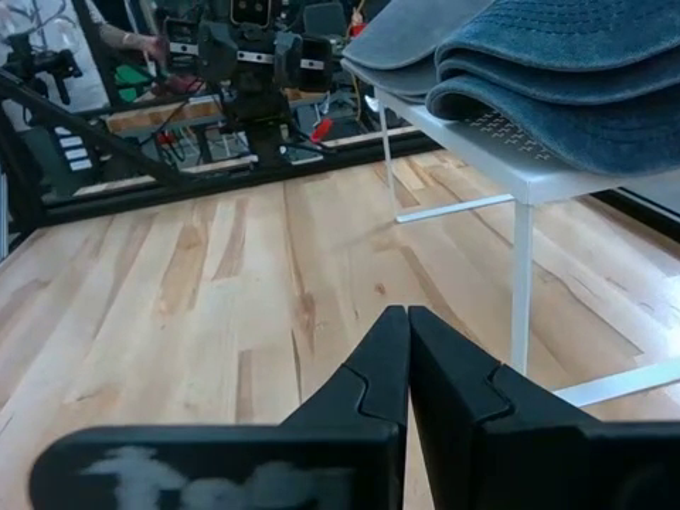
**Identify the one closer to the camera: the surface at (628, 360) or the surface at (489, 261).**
surface at (628, 360)

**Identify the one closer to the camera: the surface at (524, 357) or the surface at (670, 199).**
surface at (524, 357)

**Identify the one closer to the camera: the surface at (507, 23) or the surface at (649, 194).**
surface at (507, 23)

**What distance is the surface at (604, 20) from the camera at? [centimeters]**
17.3

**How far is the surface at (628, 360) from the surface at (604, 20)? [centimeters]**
22.1

